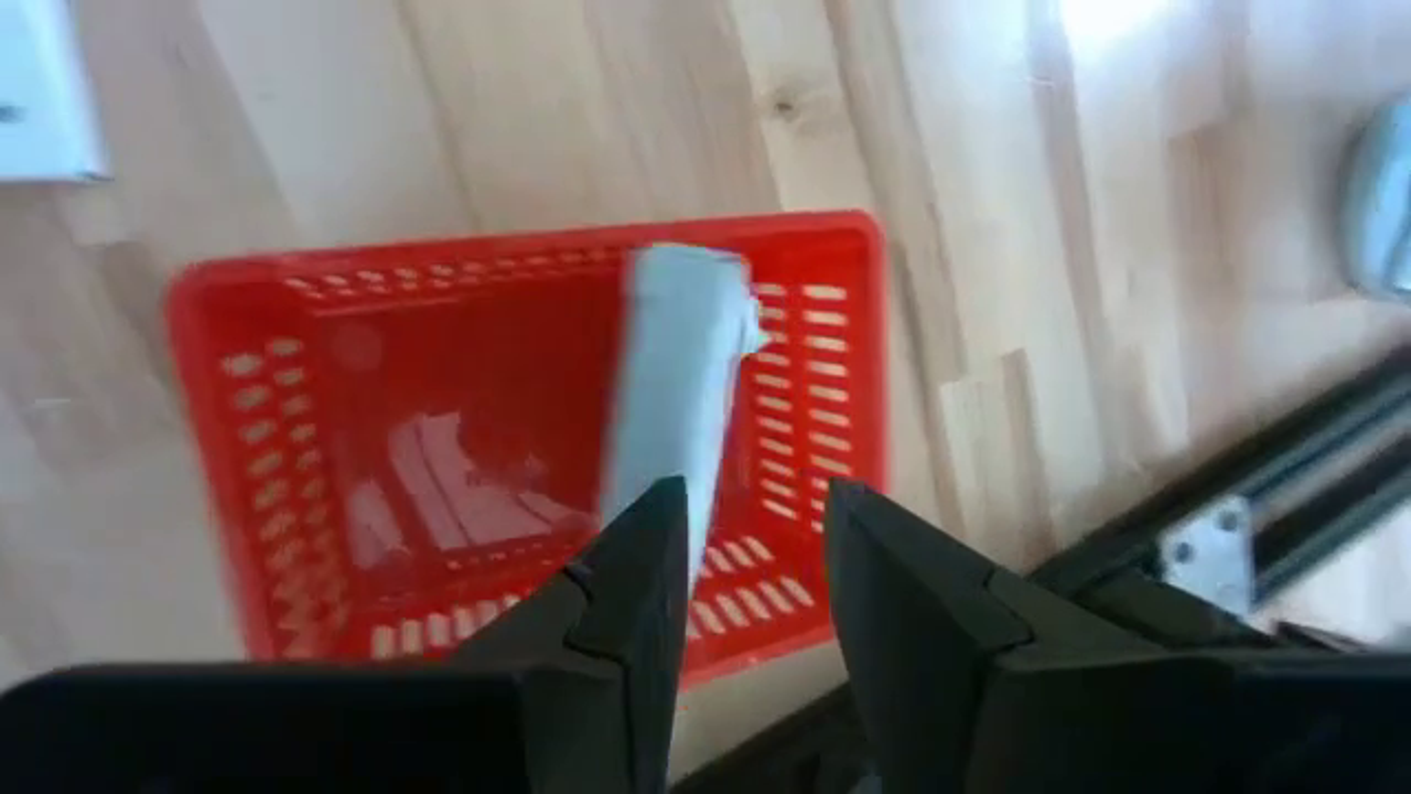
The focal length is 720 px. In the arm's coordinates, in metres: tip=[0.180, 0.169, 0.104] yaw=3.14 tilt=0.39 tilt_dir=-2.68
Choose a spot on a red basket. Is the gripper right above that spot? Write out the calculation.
Red basket: pixel (530, 442)
Where the gripper would land: (614, 389)
Offset right in the image: about -0.024 m
Offset up in the image: about -0.013 m
Image right, in the arm's axes = (cos(yaw), sin(yaw)) = (cos(3.14), sin(3.14)) = (-1.000, 0.002)
Image up, in the arm's axes = (-sin(yaw), cos(yaw)) = (-0.002, -1.000)
Move = offset right * image right + offset up * image up = -0.024 * (-1.000, 0.002) + (-0.013) * (-0.002, -1.000) = (0.024, 0.013) m
Target = tip + move = (0.180, 0.169) + (0.024, 0.013) = (0.204, 0.182) m
Length of the move = sqrt(0.024^2 + 0.013^2) = 0.027 m
Lined up (within 0.02 m)? 0.027 >= 0.02, so no
